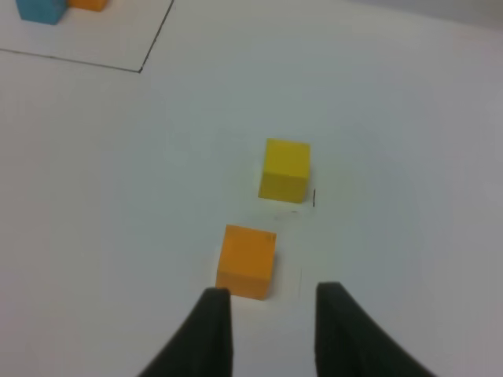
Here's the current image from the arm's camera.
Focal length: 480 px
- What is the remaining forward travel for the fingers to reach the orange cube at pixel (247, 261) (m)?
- about 0.206 m
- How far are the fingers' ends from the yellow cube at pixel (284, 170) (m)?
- about 0.295 m
